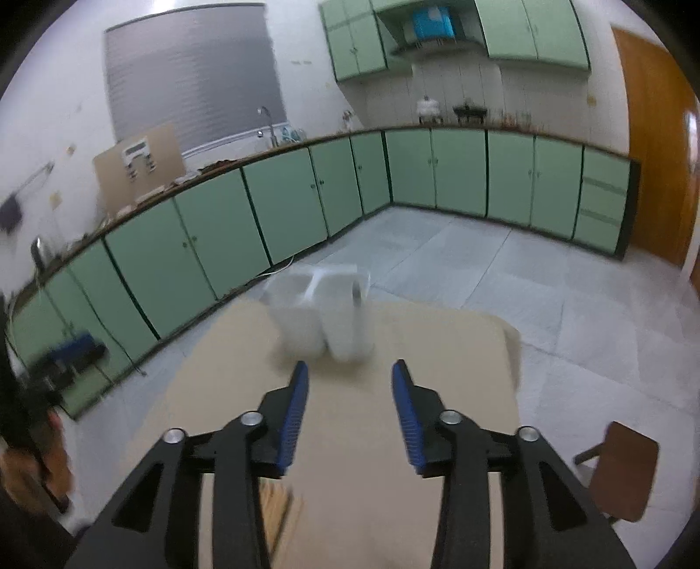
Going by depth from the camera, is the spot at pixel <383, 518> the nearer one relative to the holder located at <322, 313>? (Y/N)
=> Y.
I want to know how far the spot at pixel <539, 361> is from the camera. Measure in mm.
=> Roughly 855 mm.
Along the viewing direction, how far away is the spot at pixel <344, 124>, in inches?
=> Roughly 92.3 in.
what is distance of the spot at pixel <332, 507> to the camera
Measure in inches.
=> Roughly 9.1 in.
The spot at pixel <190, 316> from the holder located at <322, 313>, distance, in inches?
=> Roughly 54.8 in.
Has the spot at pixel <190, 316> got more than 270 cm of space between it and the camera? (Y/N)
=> N.
